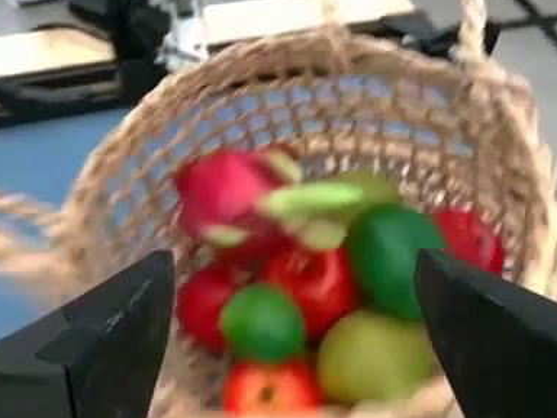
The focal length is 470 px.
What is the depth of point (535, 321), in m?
0.069
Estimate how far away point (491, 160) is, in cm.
31.8
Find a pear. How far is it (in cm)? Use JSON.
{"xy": [373, 353], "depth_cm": 30.0}
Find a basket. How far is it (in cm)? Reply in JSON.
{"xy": [396, 112], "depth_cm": 34.7}
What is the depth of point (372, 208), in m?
0.325
